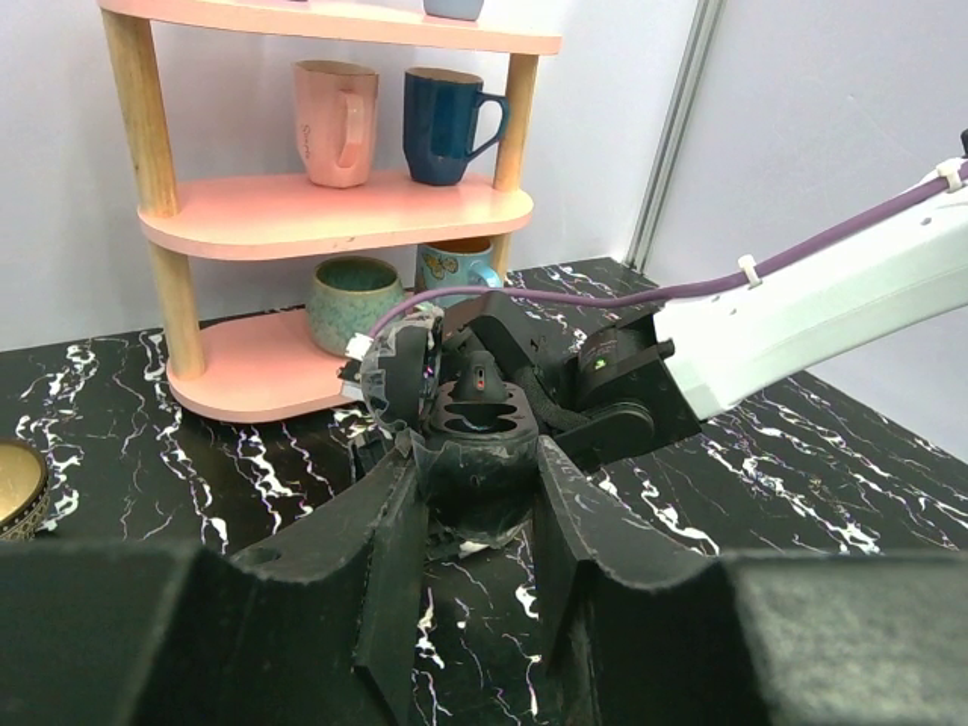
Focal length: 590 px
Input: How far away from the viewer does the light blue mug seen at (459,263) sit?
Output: About 25.2 inches.
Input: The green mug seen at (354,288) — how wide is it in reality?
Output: About 4.2 inches.
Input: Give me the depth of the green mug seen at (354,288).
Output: About 25.9 inches.
